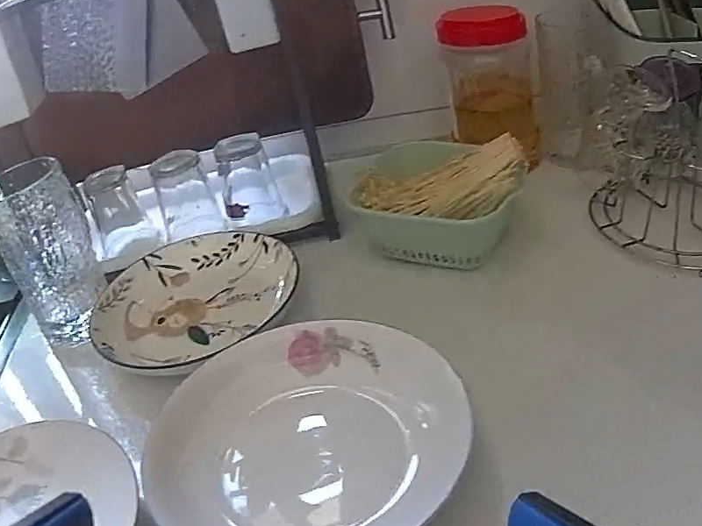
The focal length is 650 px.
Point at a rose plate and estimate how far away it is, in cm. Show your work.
Pixel: (310, 446)
Endpoints: (144, 493), (470, 407)
Apparent size = √((470 - 144)² + (493 - 407)²) = 337 px
True size ≈ 19.6 cm
Distance from the camera = focal length · true size / apparent size = 650 · 19.6 / 337 = 37.8 cm
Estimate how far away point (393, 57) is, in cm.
63.7
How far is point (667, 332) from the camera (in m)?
0.41
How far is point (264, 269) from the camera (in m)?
0.56
